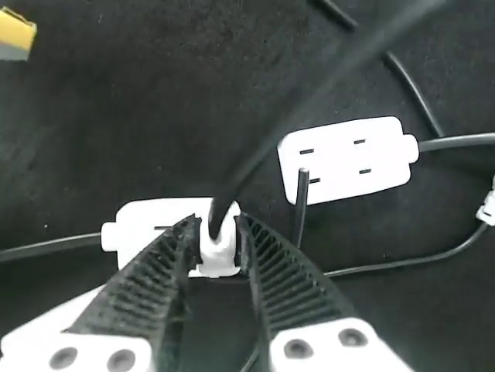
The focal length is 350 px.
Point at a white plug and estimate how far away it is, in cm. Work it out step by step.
Position in the image: (354, 158)
Edge pixels: (282, 171), (418, 146)
Apparent span = √((418 − 282)² + (171 − 146)²) = 138 px
True span ≈ 5.8 cm
Depth = focal length × true span ÷ apparent span = 350 × 5.8 ÷ 138 = 14.7 cm
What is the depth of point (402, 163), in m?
0.142
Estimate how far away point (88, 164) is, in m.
0.159
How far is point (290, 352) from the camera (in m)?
0.078
